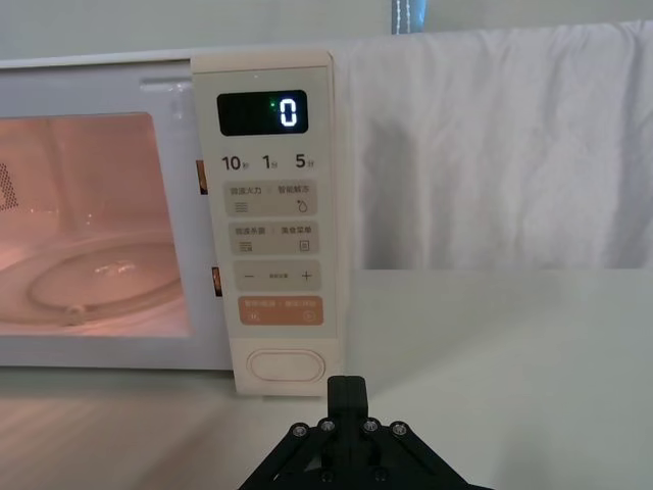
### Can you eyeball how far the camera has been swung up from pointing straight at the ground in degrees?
69

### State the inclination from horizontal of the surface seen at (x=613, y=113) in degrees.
88

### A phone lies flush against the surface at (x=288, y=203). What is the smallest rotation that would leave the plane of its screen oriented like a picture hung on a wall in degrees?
1

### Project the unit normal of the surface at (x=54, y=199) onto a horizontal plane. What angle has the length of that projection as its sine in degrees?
84

